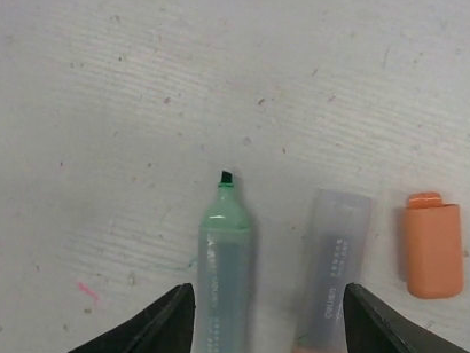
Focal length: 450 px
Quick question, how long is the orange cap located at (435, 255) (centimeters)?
around 4.6 centimeters

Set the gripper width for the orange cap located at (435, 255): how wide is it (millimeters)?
around 23 millimeters

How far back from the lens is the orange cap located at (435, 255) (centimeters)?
around 18.8 centimeters

